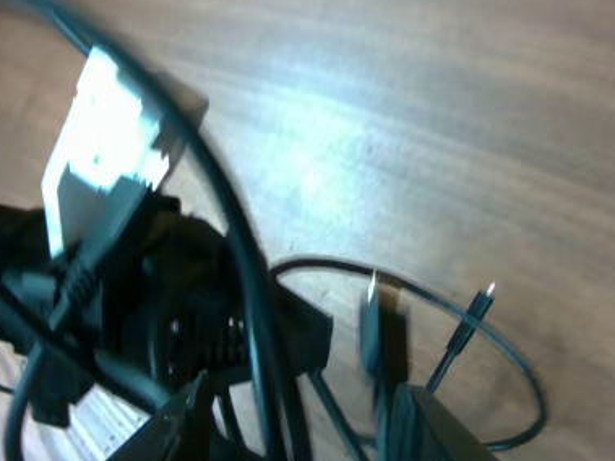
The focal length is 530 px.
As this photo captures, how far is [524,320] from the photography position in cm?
32.7

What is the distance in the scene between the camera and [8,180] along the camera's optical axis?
0.610 meters

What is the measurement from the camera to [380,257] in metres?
0.380

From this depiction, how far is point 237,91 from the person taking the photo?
476 millimetres

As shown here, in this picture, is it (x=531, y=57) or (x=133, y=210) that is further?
(x=531, y=57)

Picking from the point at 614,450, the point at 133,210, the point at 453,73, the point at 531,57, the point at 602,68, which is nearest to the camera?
the point at 133,210

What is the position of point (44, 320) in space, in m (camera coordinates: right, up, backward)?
(-0.089, -0.030, -0.178)

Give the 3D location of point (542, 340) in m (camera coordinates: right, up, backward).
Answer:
(0.143, -0.066, -0.320)

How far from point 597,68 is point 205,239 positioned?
28.3 centimetres

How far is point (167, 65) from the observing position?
527 millimetres

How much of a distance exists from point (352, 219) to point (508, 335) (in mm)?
135

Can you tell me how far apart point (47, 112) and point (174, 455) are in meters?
0.625

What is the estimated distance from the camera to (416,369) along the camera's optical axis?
35.2 centimetres

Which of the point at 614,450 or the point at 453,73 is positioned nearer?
the point at 614,450

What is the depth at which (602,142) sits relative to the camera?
1.073ft

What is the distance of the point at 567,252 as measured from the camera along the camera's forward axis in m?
0.324

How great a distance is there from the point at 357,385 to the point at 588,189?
0.198 meters

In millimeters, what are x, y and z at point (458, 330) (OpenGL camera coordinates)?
(98, -65, -344)

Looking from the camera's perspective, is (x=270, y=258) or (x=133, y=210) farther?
(x=270, y=258)

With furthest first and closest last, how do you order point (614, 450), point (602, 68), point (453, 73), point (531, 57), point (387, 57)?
point (387, 57) > point (453, 73) > point (531, 57) > point (602, 68) > point (614, 450)

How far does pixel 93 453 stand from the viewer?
46.5 cm

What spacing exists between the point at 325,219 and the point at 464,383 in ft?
0.503

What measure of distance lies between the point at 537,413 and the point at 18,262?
11.37 inches
